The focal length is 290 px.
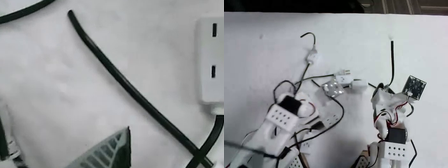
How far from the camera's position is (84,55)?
0.599ft

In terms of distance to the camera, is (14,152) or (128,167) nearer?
(128,167)

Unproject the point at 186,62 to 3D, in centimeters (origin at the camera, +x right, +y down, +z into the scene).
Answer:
(4.4, -1.3, 16.7)

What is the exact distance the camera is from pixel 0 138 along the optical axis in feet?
0.55

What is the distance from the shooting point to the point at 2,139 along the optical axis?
167mm

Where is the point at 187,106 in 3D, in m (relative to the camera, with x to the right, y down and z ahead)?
(0.046, 0.014, 0.172)

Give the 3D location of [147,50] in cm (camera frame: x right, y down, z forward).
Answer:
(2.1, -2.0, 17.2)

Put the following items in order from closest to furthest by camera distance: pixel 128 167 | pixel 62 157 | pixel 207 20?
1. pixel 128 167
2. pixel 207 20
3. pixel 62 157

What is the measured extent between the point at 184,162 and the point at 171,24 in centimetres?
8.6

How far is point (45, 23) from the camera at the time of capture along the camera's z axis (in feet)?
0.61

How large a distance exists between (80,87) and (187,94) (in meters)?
0.07

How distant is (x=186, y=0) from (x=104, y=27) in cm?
5.1

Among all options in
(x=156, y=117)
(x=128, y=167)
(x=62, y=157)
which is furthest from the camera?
(x=62, y=157)

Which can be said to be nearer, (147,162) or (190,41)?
(190,41)

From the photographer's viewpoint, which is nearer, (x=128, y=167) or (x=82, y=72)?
(x=128, y=167)

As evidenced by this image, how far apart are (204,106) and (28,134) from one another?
118 millimetres

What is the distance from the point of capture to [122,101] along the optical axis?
18.2 centimetres

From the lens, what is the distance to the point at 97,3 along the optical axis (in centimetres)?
17.5

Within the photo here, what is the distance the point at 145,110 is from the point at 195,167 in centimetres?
4.7

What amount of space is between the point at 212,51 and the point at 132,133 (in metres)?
0.07

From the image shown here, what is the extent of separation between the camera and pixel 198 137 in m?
0.17

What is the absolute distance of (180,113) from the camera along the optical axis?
17.4 cm

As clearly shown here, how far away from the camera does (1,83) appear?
20.0cm
